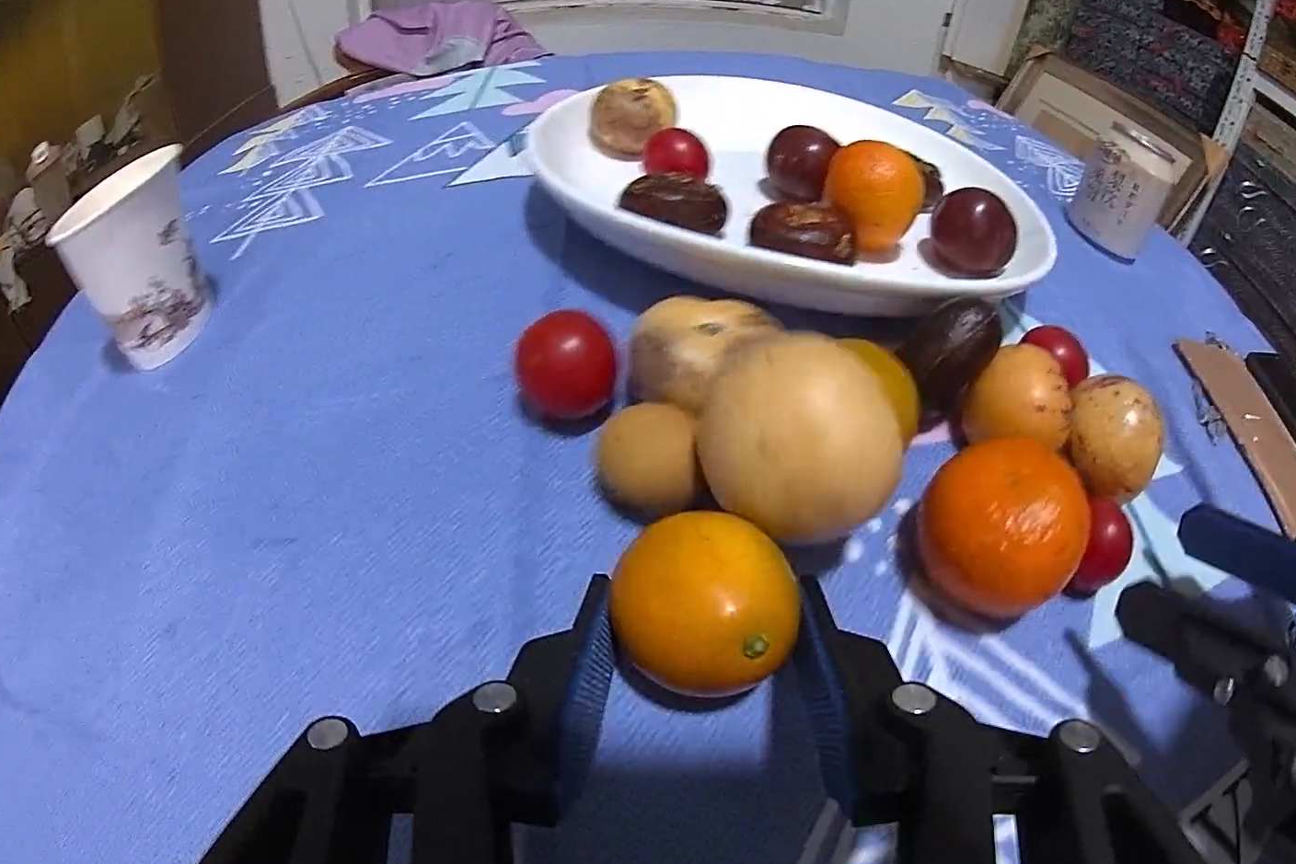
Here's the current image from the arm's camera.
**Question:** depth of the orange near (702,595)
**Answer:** Looks like 9.6 cm.

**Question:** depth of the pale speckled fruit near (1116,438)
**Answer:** Looks like 13.6 cm.

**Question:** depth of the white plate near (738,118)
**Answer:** Looks like 30.9 cm.

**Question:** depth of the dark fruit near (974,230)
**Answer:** Looks like 20.4 cm.

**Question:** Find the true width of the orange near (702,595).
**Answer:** roughly 3.6 cm

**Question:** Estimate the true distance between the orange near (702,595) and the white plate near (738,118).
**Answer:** Just about 31.7 cm.

